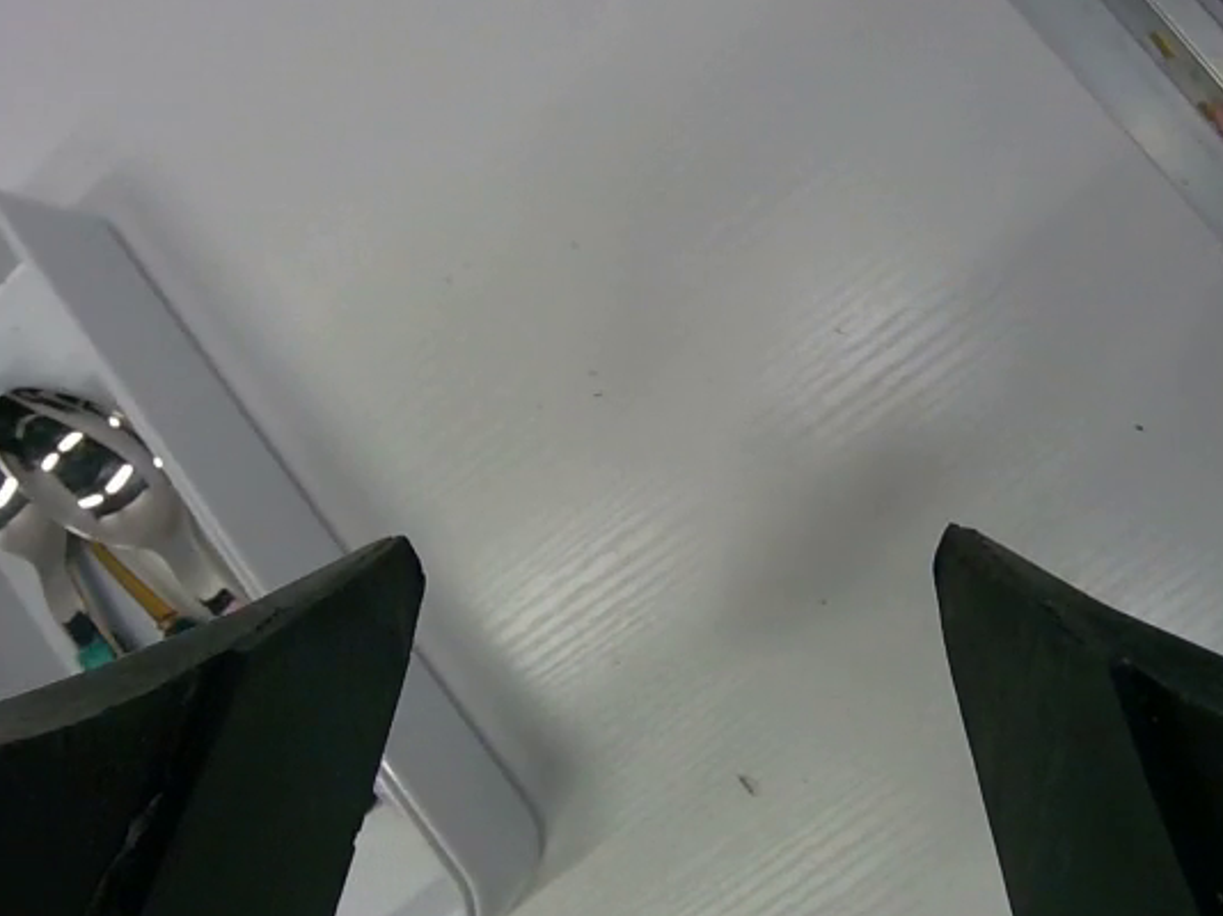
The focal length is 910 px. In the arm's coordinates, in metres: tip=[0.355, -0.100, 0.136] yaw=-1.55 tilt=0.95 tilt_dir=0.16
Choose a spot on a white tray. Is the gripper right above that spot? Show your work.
White tray: pixel (69, 317)
Spot straight below the gripper: (766, 529)
Gap right in the picture ≈ -0.195 m
Gap up in the picture ≈ 0.064 m
Picture right, in the arm's axes = (cos(yaw), sin(yaw)) = (cos(-1.55), sin(-1.55)) = (0.021, -1.000)
Picture up, in the arm's axes = (-sin(yaw), cos(yaw)) = (1.000, 0.021)
Move = gap right × picture right + gap up × picture up = -0.195 × (0.021, -1.000) + 0.064 × (1.000, 0.021) = (0.060, 0.196) m
Goal = tip + move = (0.355, -0.100) + (0.060, 0.196) = (0.415, 0.096) m
Distance to move = √(0.060² + 0.196²) = 0.205 m
Lined up (within 0.02 m)? 0.205 ≥ 0.02, so no
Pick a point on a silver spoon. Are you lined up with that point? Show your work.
Silver spoon: pixel (74, 454)
Spot straight below the gripper: (766, 529)
Gap right in the picture ≈ -0.207 m
Gap up in the picture ≈ 0.025 m
Picture right, in the arm's axes = (cos(yaw), sin(yaw)) = (cos(-1.55), sin(-1.55)) = (0.021, -1.000)
Picture up, in the arm's axes = (-sin(yaw), cos(yaw)) = (1.000, 0.021)
Move = gap right × picture right + gap up × picture up = -0.207 × (0.021, -1.000) + 0.025 × (1.000, 0.021) = (0.021, 0.208) m
Goal = tip + move = (0.355, -0.100) + (0.021, 0.208) = (0.376, 0.108) m
Distance to move = √(0.021² + 0.208²) = 0.209 m
Lined up (within 0.02 m)? 0.209 ≥ 0.02, so no
